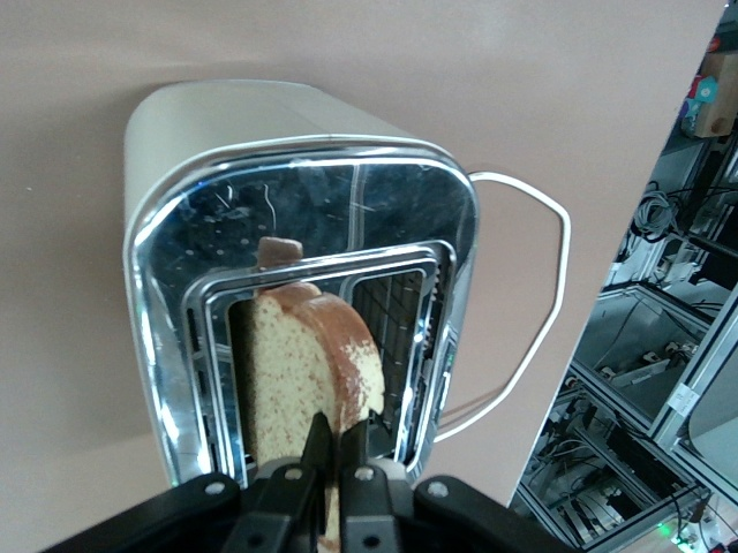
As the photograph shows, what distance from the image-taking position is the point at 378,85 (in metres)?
0.34

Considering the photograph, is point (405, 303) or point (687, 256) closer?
point (405, 303)

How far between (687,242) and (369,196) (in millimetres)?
2222

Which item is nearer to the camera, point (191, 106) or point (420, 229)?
point (420, 229)

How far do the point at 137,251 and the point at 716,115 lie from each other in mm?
1838

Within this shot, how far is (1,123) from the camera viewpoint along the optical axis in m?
0.25

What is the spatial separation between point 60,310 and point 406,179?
0.929ft

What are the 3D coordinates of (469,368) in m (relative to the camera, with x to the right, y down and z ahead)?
(0.126, 0.116, 0.577)

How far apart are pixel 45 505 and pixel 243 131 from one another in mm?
420

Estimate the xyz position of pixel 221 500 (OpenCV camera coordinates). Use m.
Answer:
(-0.036, 0.053, 0.105)

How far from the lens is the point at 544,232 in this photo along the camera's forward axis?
0.51 m

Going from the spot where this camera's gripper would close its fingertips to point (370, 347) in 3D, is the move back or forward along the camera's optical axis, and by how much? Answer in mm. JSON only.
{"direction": "back", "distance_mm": 19}

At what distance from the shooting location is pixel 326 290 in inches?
7.30

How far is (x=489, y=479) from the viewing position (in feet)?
2.52

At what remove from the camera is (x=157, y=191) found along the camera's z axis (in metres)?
0.15

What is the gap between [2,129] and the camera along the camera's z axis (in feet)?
0.83

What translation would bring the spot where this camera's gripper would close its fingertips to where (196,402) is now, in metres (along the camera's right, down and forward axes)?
(-0.064, -0.007, 0.025)

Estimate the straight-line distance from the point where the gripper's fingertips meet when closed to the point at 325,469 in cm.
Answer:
3.2

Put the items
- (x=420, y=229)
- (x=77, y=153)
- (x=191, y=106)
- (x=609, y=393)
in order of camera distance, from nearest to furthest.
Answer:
(x=420, y=229), (x=191, y=106), (x=77, y=153), (x=609, y=393)

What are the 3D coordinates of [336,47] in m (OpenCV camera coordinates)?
(-0.025, -0.162, 0.312)

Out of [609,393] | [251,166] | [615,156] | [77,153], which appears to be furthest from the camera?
[609,393]

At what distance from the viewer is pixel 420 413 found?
26.0 cm

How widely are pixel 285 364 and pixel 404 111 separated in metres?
0.26

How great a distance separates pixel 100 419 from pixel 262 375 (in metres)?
0.28

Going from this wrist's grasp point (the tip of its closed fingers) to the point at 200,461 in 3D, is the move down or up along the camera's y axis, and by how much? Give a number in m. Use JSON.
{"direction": "down", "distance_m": 0.025}

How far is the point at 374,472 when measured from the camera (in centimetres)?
11.8

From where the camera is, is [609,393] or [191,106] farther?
[609,393]
